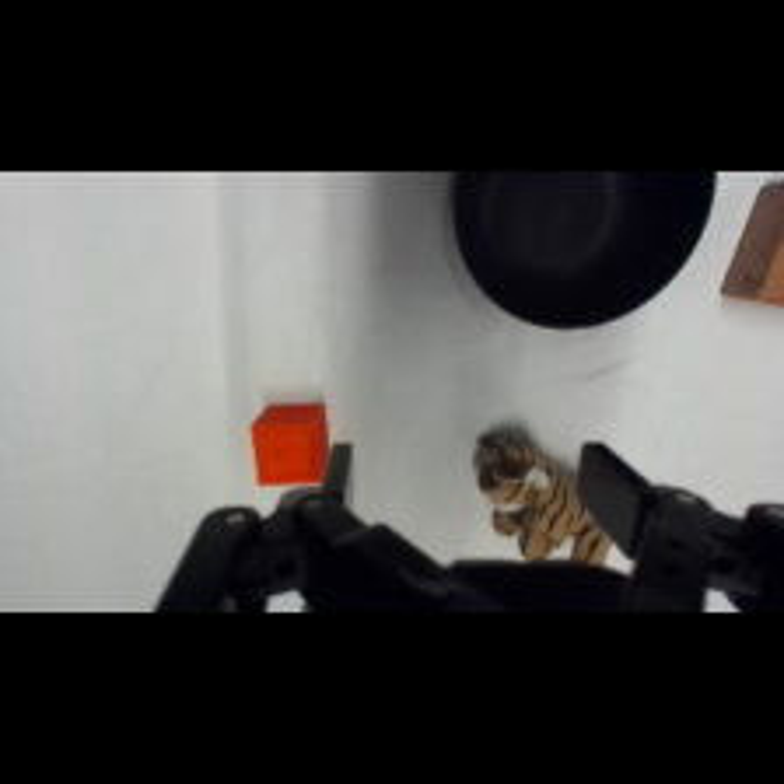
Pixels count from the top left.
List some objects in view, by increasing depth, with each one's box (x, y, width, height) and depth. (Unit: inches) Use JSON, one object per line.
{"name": "red cube", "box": [252, 406, 77, 80], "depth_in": 13.9}
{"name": "black bowl", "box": [455, 172, 263, 157], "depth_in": 13.9}
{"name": "tiger plush toy", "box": [476, 434, 136, 133], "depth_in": 14.4}

